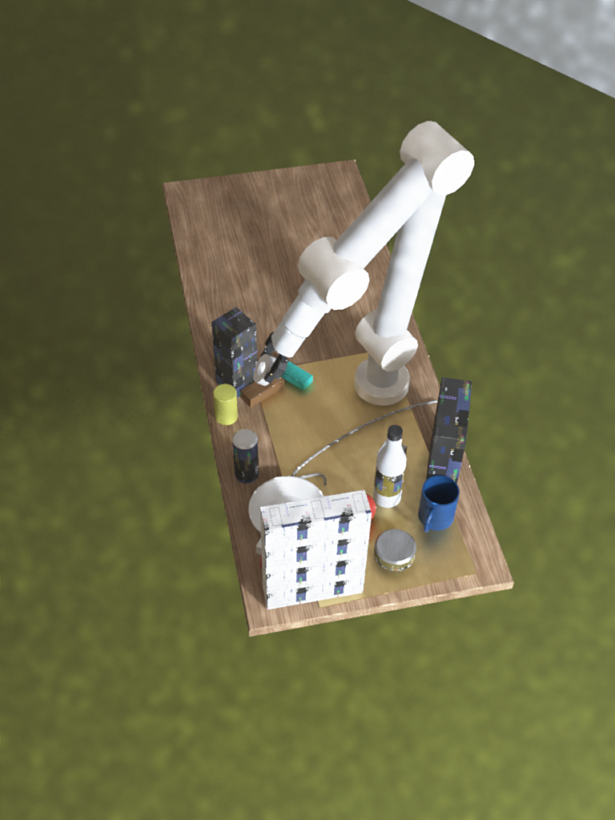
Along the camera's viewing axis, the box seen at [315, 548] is 197 centimeters out.
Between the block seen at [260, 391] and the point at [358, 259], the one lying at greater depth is the block seen at [260, 391].
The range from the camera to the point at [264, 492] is 227 centimeters.
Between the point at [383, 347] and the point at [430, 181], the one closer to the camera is the point at [430, 181].
